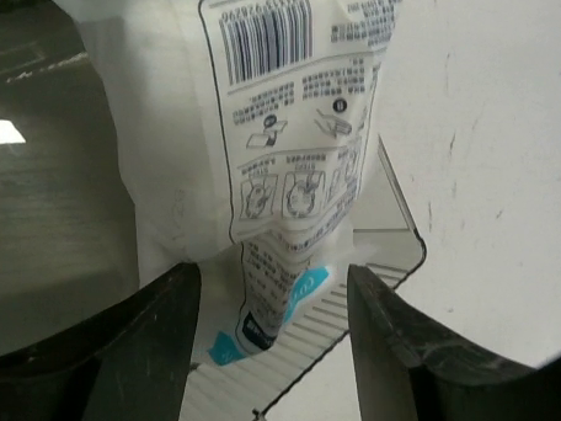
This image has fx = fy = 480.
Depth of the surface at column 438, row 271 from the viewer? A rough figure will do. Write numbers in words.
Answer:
two hundred sixty-one millimetres
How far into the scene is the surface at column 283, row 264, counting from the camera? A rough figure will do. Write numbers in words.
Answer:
one hundred thirty-two millimetres
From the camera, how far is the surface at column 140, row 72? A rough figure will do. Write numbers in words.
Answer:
eighty-seven millimetres
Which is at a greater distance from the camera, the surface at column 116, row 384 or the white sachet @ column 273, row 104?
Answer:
the white sachet @ column 273, row 104
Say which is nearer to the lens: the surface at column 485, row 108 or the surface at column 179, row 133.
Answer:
the surface at column 179, row 133
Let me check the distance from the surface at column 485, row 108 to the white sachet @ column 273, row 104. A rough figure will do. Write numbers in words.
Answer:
two hundred twenty-one millimetres
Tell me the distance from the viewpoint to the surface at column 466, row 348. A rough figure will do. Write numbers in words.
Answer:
eighty-one millimetres
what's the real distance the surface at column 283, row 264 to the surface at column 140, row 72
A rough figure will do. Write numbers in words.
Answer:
sixty-five millimetres
